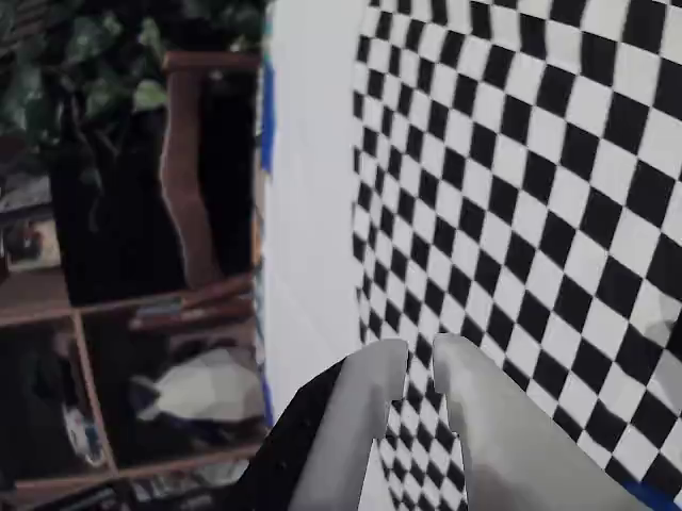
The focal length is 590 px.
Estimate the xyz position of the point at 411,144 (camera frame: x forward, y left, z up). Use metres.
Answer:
(0.339, -0.017, 0.063)

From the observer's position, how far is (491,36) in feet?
0.855

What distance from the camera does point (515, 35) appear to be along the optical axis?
0.801ft

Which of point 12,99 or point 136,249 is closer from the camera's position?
point 12,99

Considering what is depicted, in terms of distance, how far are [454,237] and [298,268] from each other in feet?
0.910

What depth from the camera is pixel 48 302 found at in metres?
1.315

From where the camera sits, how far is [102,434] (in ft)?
4.304

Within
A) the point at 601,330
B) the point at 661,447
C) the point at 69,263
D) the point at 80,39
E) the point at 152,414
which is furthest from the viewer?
the point at 152,414

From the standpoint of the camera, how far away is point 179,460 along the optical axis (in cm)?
133.9

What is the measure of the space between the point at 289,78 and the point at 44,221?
41.47 inches

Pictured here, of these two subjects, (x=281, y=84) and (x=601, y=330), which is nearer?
(x=601, y=330)

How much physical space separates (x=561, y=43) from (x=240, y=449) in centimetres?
137.4

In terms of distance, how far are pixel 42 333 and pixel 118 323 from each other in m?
0.295

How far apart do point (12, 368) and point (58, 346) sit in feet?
0.668

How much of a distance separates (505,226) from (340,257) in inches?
8.45

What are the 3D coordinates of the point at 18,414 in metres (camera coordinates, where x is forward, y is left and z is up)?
(1.419, 1.154, -0.518)

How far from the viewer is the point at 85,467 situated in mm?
1497

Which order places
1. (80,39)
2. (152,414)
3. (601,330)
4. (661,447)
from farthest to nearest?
(152,414) > (80,39) > (601,330) > (661,447)

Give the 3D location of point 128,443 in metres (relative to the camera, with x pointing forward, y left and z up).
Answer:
(1.423, 0.721, -0.544)

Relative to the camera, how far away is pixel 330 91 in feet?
1.436

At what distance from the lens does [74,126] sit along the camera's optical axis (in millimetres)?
942

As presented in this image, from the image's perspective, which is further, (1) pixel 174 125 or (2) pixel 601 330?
(1) pixel 174 125

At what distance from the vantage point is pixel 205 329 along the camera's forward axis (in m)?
1.536
